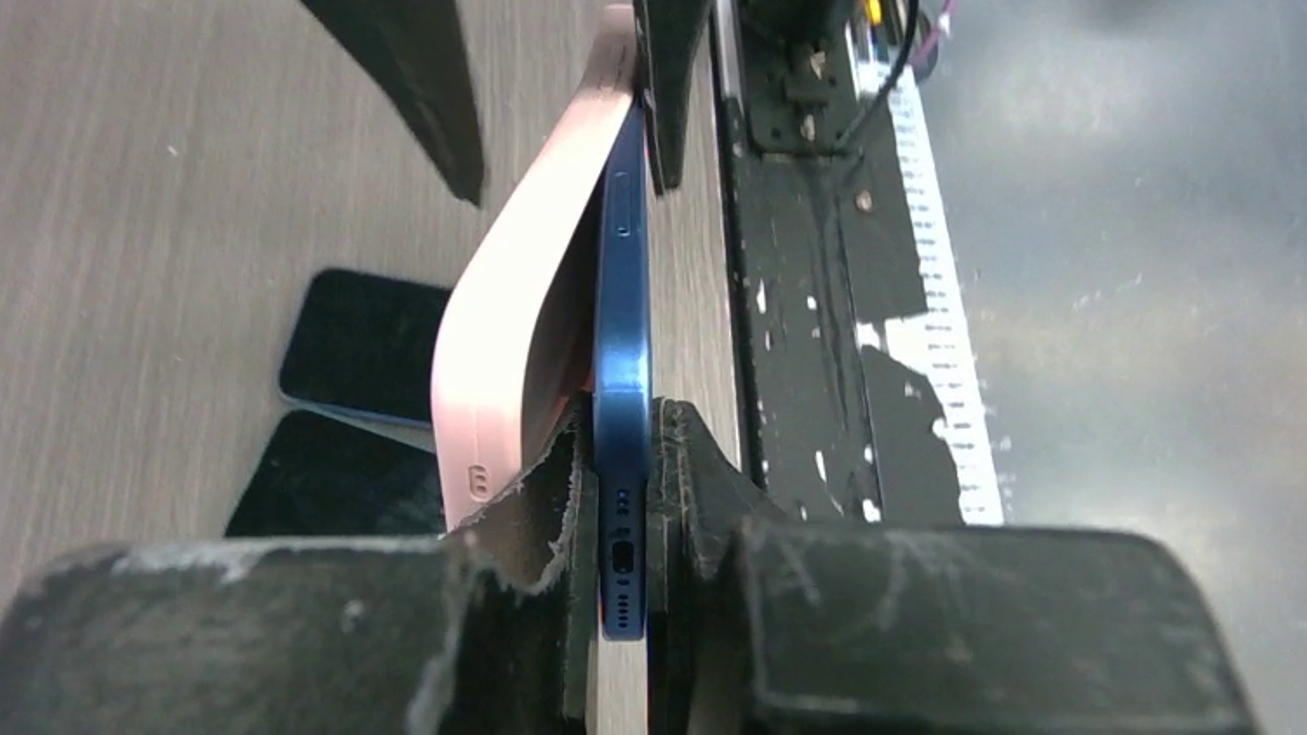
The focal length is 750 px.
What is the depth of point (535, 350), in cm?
10.0
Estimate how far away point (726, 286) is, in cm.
41.2
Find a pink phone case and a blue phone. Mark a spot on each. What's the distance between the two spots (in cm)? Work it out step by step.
Pink phone case: at (510, 368), depth ≈ 9.6 cm
Blue phone: at (622, 300), depth ≈ 10.8 cm
Offset across the image ≈ 1.6 cm
Depth offset = 10.8 − 9.6 = 1.2 cm
Total distance = √(offset across the image² + depth offset²) = √(1.6² + 1.2²) = 2.0 cm
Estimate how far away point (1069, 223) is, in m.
0.462
